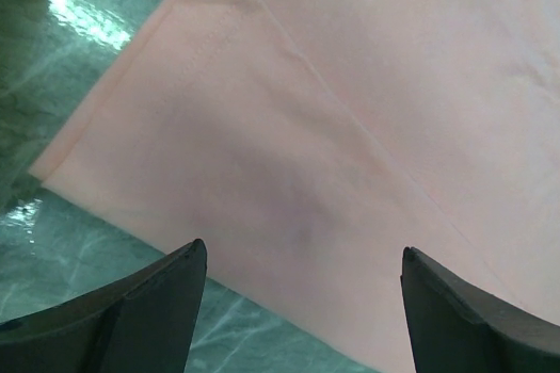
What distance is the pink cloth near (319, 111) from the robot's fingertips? 101 millimeters
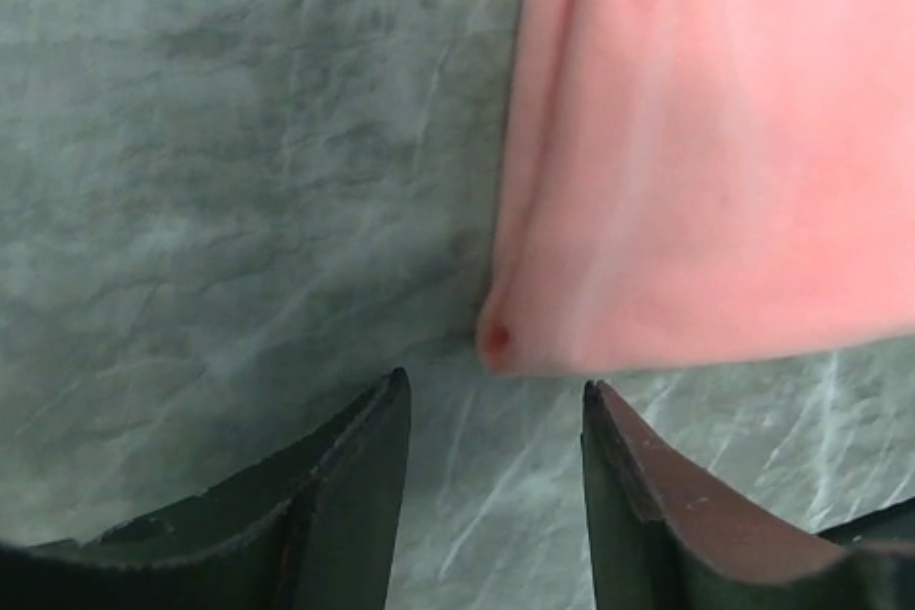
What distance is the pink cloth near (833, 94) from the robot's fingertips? 104 millimeters
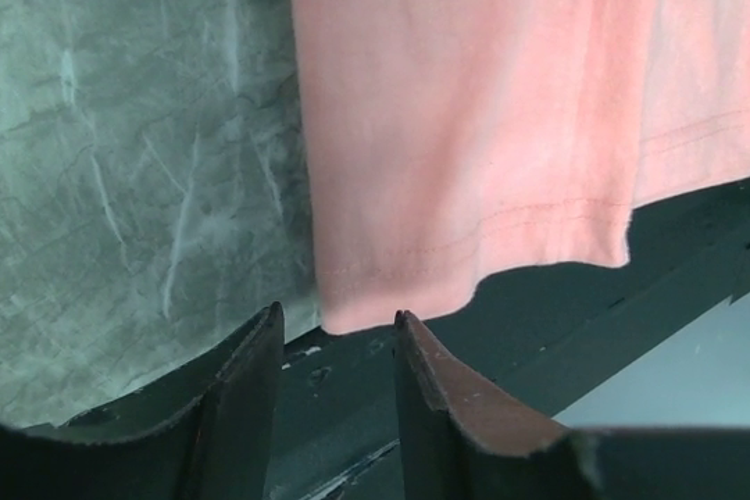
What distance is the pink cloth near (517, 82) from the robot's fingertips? 93 millimeters
